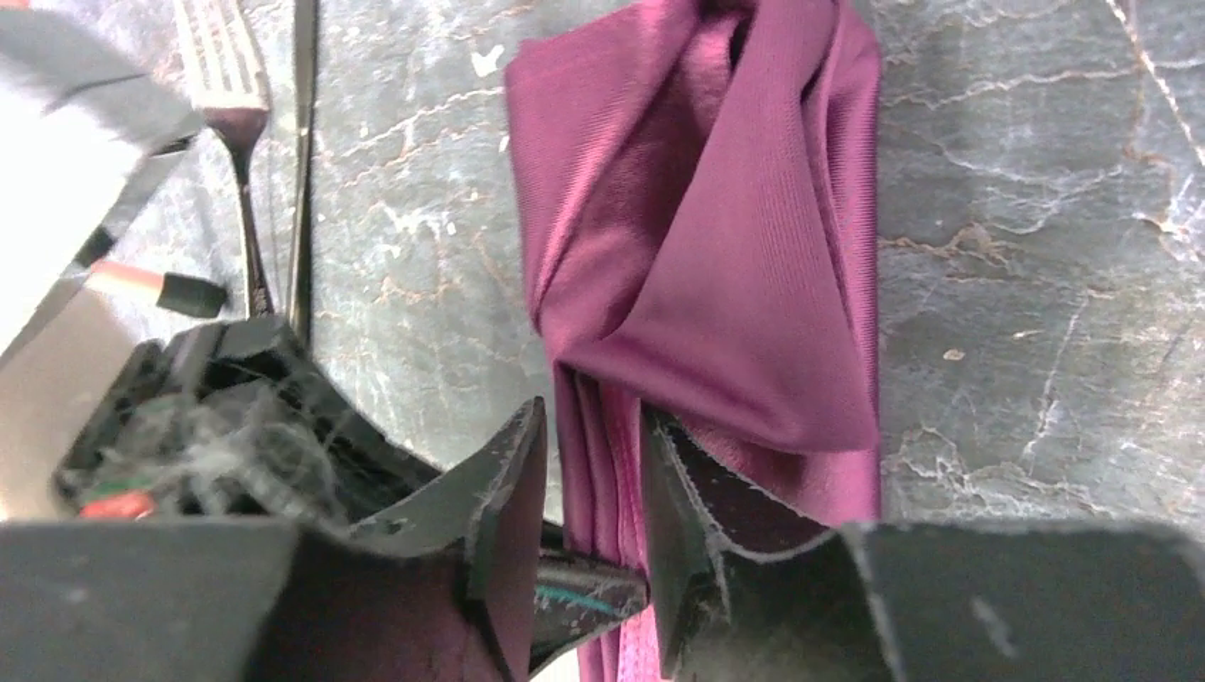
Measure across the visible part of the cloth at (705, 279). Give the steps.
Physical size ~ 8.2 cm
Edge pixels: (526, 295), (874, 265)
Size in pixels = sqrt((874 - 526)**2 + (295 - 265)**2) = 349 px
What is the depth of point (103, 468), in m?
0.09
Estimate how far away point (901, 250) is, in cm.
12.4
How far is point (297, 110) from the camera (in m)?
0.23
